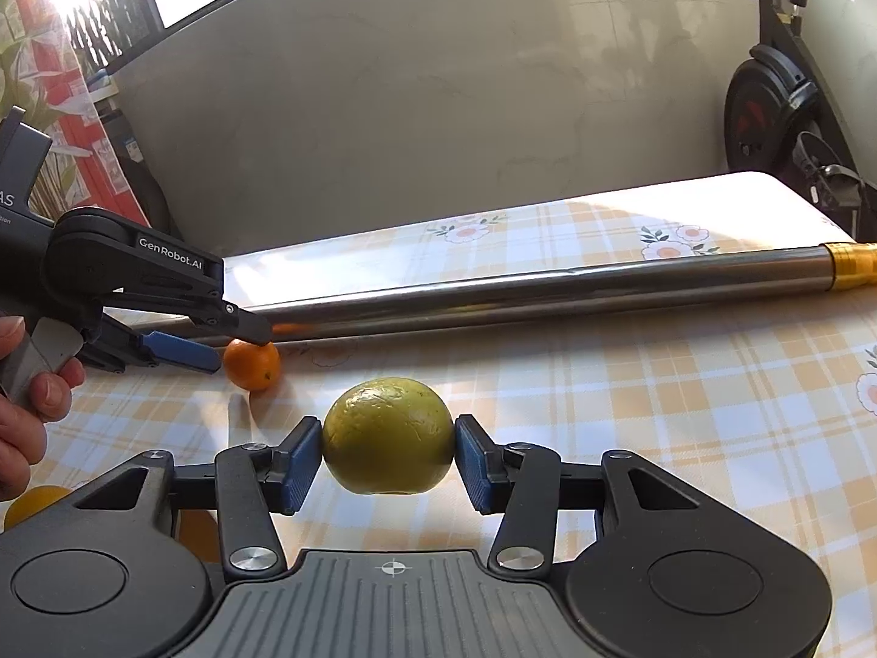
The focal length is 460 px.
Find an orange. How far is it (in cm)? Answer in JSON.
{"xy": [251, 367], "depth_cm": 26.4}
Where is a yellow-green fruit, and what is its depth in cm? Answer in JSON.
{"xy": [390, 436], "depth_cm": 11.9}
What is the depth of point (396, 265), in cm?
37.3
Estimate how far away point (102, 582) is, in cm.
4.5
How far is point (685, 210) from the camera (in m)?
0.313
